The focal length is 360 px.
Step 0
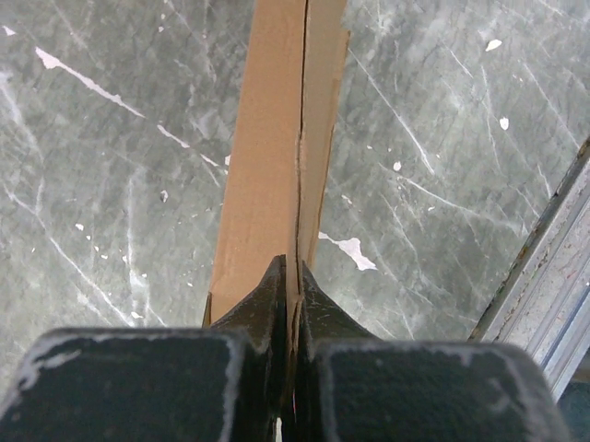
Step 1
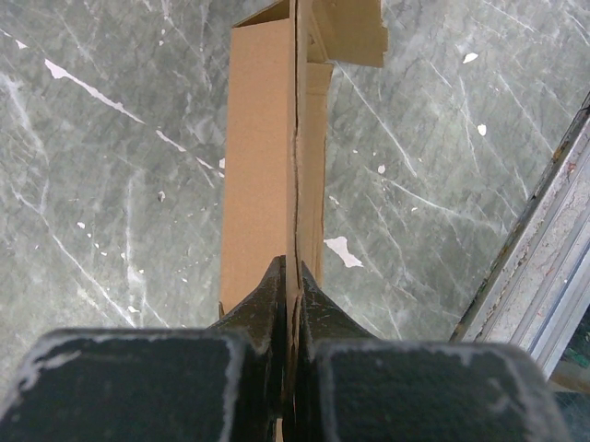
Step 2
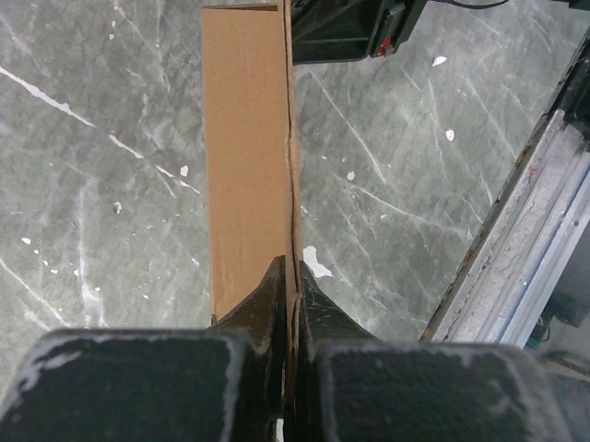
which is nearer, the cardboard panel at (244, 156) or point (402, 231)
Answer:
The cardboard panel at (244, 156) is closer to the camera.
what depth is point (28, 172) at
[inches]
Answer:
Point (28, 172) sits about 10.7 inches away.
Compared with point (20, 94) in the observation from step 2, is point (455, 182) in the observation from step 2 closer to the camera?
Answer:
No
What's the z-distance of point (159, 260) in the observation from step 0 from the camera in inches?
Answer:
11.4 inches or so.
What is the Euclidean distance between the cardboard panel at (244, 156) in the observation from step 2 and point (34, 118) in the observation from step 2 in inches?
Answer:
7.4 inches or so.
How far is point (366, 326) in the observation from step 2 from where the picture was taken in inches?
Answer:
Close to 12.5 inches.
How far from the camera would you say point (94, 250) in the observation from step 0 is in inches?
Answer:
11.2 inches.
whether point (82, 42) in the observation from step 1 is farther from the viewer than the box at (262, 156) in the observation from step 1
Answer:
Yes
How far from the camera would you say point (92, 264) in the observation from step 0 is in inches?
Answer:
The camera is 11.2 inches from point (92, 264) in the observation from step 0.
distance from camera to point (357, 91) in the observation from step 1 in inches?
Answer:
Close to 13.0 inches.
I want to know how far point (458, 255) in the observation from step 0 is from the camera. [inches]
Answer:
Roughly 12.2 inches from the viewpoint.
